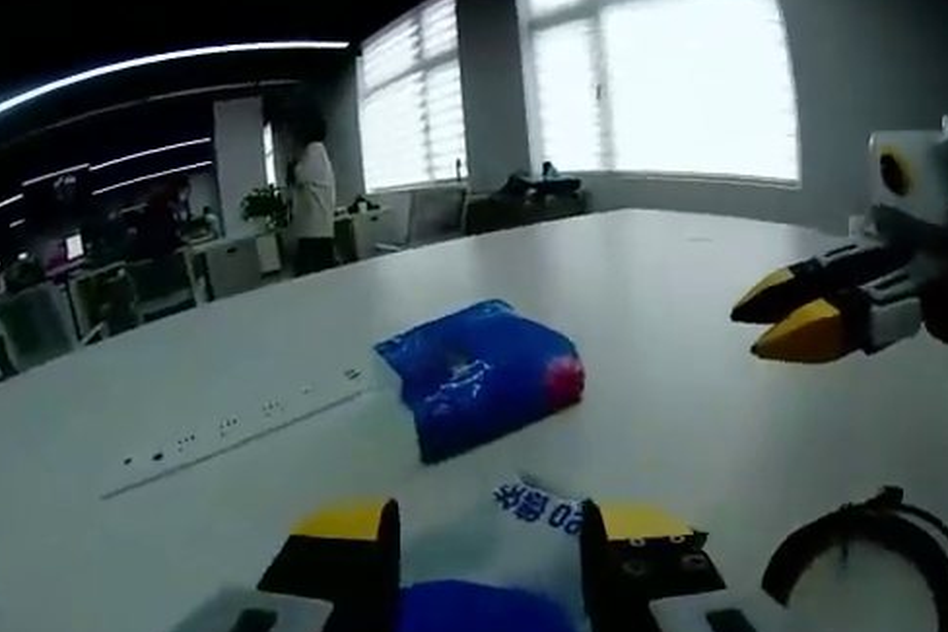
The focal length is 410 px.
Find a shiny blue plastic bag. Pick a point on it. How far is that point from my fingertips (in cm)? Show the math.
Where the fingertips would meet: pixel (494, 470), depth: about 12.4 cm
Shiny blue plastic bag: pixel (482, 372), depth: about 27.0 cm
Ahead = object depth - fingertip depth = 27.0 - 12.4 = 14.6 cm
Right of the fingertips: about -1.0 cm
Down from the fingertips: about -1.0 cm
Straight-line distance = sqrt(ahead^2 + right^2 + down^2) = sqrt(14.6^2 + (-1.0)^2 + (-1.0)^2) = 14.7 cm
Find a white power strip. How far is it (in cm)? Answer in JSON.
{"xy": [255, 421], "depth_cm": 29.0}
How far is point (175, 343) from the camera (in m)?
0.487
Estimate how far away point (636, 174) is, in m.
2.180
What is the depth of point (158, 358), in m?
0.429
